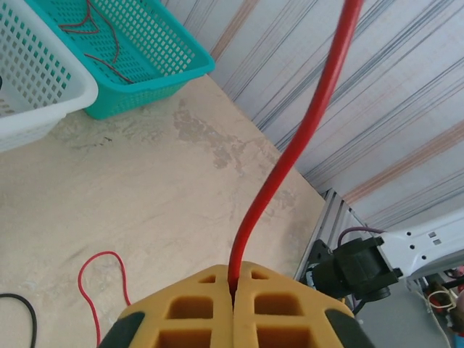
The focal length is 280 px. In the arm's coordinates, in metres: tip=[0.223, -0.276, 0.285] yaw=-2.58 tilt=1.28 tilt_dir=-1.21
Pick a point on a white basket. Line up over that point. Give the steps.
White basket: at (47, 85)
Spot straight below the gripper: below the image
Offset right in the image ≈ -0.142 m
Offset up in the image ≈ 0.275 m
Image right, in the arm's axes = (cos(yaw), sin(yaw)) = (cos(-2.58), sin(-2.58)) = (-0.846, -0.533)
Image up, in the arm's axes = (-sin(yaw), cos(yaw)) = (0.533, -0.846)
Move = offset right * image right + offset up * image up = -0.142 * (-0.846, -0.533) + 0.275 * (0.533, -0.846) = (0.267, -0.157) m
Goal = tip + move = (0.223, -0.276) + (0.267, -0.157) = (0.490, -0.433) m
Length of the move = sqrt(0.267^2 + (-0.157)^2) = 0.310 m
Lined up before moving (within 0.02 m)? 0.310 >= 0.02, so no
